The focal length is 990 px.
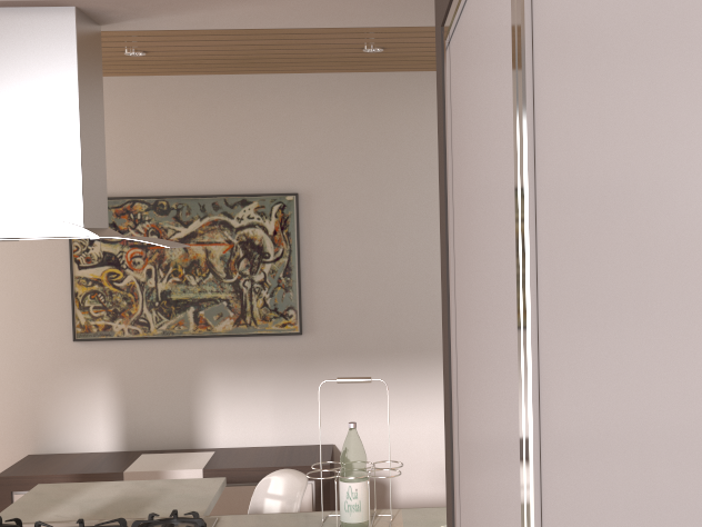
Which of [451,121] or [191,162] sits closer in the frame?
[451,121]

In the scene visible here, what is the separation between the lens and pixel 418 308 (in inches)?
221

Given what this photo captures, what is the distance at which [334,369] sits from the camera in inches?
221

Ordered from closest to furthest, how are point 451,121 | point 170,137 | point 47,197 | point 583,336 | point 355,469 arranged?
point 583,336 → point 451,121 → point 47,197 → point 355,469 → point 170,137

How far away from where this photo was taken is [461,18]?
102cm

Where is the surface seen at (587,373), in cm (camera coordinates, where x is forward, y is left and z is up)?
(45, -11, -5)

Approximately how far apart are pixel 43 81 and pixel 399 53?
257cm

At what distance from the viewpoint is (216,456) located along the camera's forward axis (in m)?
5.41

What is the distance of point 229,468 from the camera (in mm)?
5113

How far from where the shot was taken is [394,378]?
562cm

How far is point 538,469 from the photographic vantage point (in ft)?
1.93

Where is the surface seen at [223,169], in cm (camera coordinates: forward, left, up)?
(560, 71, 53)

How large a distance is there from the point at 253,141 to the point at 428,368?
1617 mm

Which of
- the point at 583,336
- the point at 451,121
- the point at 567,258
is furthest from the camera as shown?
the point at 451,121

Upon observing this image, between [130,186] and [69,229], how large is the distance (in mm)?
2934

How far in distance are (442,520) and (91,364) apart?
10.4ft

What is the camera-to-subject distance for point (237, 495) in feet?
16.8

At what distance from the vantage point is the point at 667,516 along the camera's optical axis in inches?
13.0

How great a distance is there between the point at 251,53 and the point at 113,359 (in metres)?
1.92

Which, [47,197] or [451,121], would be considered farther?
[47,197]

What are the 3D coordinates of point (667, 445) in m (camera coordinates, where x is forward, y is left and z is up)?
(0.33, -0.11, -0.06)

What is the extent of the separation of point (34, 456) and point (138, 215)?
4.76 feet

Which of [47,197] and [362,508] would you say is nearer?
[47,197]
